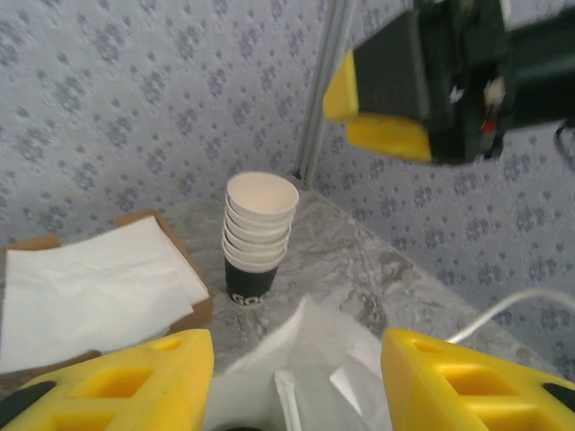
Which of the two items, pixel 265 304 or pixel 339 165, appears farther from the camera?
pixel 339 165

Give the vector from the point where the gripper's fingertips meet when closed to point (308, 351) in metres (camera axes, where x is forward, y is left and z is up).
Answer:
(0.146, -0.010, -0.057)

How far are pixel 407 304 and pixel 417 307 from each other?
0.017 metres

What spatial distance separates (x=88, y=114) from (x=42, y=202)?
15.3cm

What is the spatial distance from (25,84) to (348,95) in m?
0.449

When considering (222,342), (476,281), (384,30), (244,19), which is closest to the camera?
(384,30)

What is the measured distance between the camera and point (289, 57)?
69.2cm

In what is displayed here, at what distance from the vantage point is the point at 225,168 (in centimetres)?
74.3

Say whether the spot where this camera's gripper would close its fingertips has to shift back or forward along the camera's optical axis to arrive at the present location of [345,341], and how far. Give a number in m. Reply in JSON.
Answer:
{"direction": "forward", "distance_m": 0.119}

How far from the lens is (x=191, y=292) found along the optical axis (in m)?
0.473

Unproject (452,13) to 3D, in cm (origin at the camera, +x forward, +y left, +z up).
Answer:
(16.9, -7.8, 9.9)

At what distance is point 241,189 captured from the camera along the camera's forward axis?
0.445 m

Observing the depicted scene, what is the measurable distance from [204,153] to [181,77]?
0.512ft

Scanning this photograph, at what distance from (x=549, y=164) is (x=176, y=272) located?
0.572 m

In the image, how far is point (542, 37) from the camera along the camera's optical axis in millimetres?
171

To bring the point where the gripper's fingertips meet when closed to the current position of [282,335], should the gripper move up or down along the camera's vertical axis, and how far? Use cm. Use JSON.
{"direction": "down", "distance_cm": 3.7}

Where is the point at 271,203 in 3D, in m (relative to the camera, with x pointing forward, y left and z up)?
(0.450, 0.026, 0.016)

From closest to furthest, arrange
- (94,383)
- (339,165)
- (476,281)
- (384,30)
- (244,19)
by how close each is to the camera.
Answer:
(94,383)
(384,30)
(244,19)
(476,281)
(339,165)

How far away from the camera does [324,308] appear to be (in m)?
0.214

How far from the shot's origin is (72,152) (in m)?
0.516

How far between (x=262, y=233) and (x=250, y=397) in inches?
7.20

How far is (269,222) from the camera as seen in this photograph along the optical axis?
1.363 feet

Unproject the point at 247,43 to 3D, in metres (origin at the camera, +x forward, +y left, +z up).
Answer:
(0.613, 0.078, 0.302)

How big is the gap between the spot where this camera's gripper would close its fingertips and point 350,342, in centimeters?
12.7

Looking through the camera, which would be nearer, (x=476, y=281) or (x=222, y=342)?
(x=222, y=342)

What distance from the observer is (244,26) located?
59.2 centimetres

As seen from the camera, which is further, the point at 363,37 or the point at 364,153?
the point at 364,153
